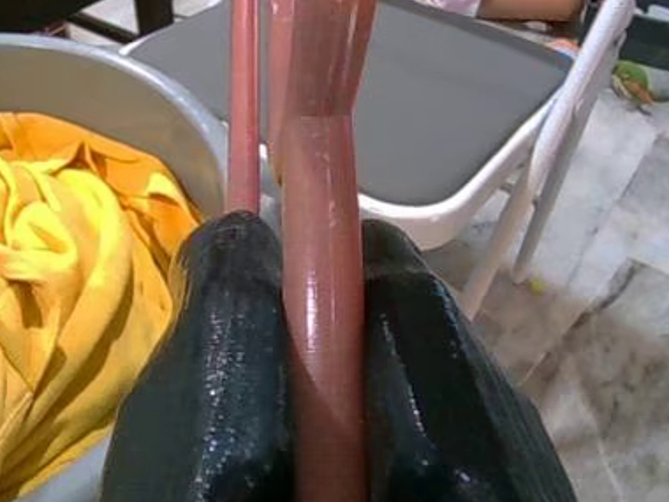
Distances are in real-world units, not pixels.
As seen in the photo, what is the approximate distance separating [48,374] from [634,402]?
889mm

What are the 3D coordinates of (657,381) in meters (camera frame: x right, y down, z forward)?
(0.424, 0.172, 1.012)

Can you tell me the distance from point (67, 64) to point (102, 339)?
7.95 inches

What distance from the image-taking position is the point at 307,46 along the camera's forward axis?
7.6cm

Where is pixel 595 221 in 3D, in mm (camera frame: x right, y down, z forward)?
(413, -49, 1200)

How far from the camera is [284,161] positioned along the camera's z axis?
80 millimetres

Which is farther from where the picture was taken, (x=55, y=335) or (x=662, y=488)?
(x=662, y=488)

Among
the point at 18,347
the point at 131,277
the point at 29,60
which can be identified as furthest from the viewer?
the point at 29,60

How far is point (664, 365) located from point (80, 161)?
0.868 m

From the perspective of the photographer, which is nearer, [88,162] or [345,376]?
[345,376]

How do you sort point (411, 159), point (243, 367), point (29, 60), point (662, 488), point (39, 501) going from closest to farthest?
point (243, 367) < point (39, 501) < point (29, 60) < point (411, 159) < point (662, 488)

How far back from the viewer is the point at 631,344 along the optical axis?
1.046 m

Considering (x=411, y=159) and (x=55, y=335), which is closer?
(x=55, y=335)

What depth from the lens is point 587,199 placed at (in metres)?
1.229

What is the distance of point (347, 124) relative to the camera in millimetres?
82

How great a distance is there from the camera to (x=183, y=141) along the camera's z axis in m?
0.391

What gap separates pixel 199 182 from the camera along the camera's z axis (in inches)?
15.16

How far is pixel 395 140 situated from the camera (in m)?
0.642

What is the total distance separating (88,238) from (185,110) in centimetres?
8.8

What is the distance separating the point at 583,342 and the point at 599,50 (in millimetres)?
477

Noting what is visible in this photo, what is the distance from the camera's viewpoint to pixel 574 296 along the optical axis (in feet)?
3.581

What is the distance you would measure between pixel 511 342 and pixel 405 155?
1.584 ft

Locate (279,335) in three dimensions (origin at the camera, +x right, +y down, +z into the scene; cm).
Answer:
(-0.5, 0.8, 6.7)
